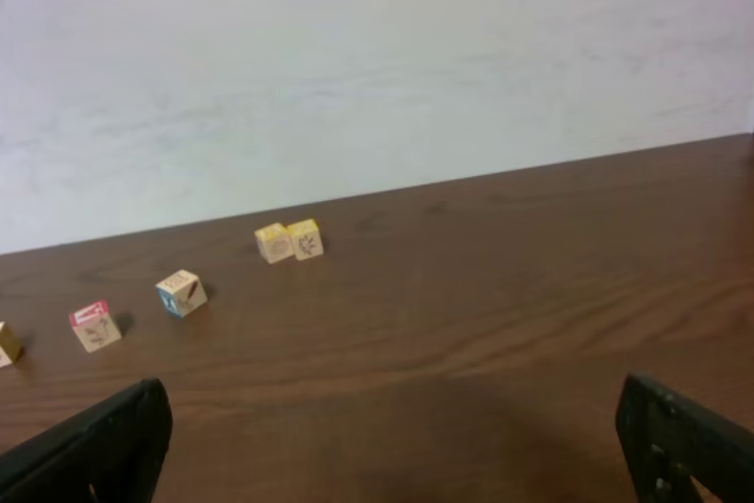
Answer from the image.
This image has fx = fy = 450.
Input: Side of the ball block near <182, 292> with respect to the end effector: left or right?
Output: I'd say left.
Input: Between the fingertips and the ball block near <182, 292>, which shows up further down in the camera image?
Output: The fingertips are further down in the camera image.
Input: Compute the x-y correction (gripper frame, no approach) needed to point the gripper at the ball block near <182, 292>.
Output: It's 187 millimetres to the left and 137 millimetres down.
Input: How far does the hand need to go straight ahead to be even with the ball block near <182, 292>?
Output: Still 287 millimetres.
